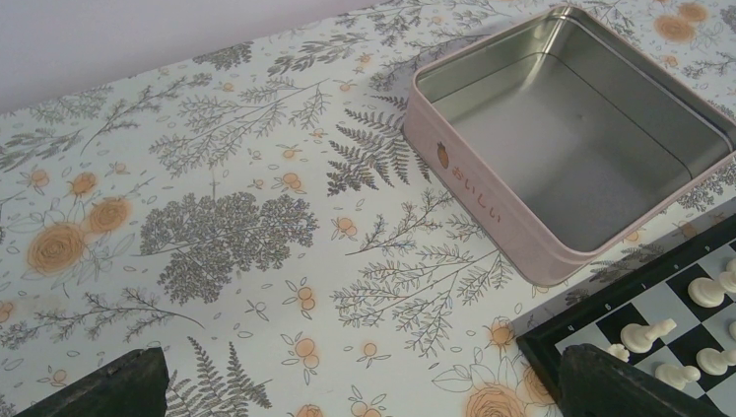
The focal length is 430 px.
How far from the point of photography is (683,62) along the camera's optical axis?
431 millimetres

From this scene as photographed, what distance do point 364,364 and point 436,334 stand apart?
0.053 meters

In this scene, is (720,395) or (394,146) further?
(394,146)

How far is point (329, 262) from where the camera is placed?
1.007 ft

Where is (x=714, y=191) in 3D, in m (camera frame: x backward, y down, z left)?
(-0.355, -0.013, -0.283)

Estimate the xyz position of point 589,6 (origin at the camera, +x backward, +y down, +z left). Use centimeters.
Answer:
(-46.7, -21.7, -23.8)

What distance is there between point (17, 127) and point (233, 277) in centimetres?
24.1

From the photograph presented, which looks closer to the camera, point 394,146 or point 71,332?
point 71,332

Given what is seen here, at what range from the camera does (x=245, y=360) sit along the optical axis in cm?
27.1

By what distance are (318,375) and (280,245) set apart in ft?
0.313

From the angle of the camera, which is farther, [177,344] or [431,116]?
[431,116]

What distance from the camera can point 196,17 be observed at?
0.385 m

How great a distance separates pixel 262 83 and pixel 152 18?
4.24 inches

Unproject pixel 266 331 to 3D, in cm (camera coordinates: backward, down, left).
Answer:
(-28.0, 8.2, 6.8)

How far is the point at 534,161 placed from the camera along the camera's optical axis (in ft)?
1.180

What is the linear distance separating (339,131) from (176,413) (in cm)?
24.1

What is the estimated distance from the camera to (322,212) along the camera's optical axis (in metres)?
0.327

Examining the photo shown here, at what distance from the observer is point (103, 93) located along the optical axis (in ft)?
1.229

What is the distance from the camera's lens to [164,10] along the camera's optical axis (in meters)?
0.366

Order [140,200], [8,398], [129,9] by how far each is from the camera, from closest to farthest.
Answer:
[8,398] < [140,200] < [129,9]

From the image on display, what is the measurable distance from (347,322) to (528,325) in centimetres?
12.4

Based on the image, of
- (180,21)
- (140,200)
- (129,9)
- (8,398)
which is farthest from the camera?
(180,21)

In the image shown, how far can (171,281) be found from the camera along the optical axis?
29.4 centimetres
